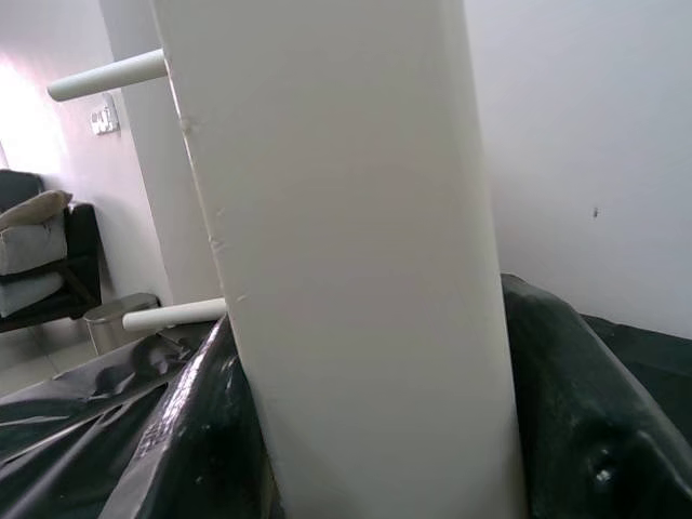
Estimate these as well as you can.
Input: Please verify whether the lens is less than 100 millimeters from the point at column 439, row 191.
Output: yes
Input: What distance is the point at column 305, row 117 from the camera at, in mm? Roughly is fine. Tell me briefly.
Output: The distance from the camera to the point at column 305, row 117 is 57 millimeters.
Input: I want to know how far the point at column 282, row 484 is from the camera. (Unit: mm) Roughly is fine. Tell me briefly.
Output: Looking through the camera, the point at column 282, row 484 is about 66 millimeters away.
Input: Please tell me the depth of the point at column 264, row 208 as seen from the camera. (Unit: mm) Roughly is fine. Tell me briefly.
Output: The distance from the camera to the point at column 264, row 208 is 59 millimeters.
